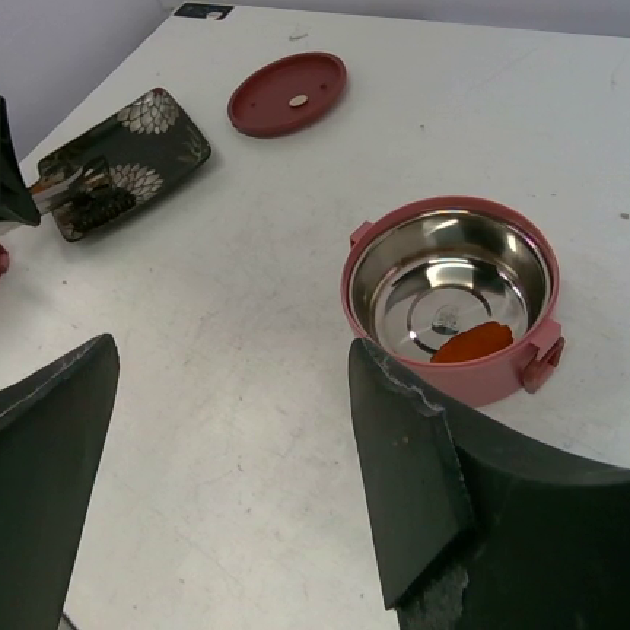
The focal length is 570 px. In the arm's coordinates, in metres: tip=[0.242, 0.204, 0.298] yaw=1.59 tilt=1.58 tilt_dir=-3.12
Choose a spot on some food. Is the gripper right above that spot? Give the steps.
Food: at (493, 337)
Going straight down, the gripper lands at: (393, 587)
Offset right in the picture ≈ 0.096 m
Offset up in the picture ≈ 0.150 m
Picture right, in the arm's axes = (cos(yaw), sin(yaw)) = (cos(1.59), sin(1.59)) = (-0.019, 1.000)
Picture up, in the arm's axes = (-sin(yaw), cos(yaw)) = (-1.000, -0.019)
Move = offset right × picture right + offset up × picture up = 0.096 × (-0.019, 1.000) + 0.150 × (-1.000, -0.019) = (-0.152, 0.093) m
Goal = tip + move = (0.242, 0.204) + (-0.152, 0.093) = (0.090, 0.297) m
Distance to move = √((-0.152)² + 0.093²) = 0.178 m
Lined up (within 0.02 m)? 0.178 ≥ 0.02, so no
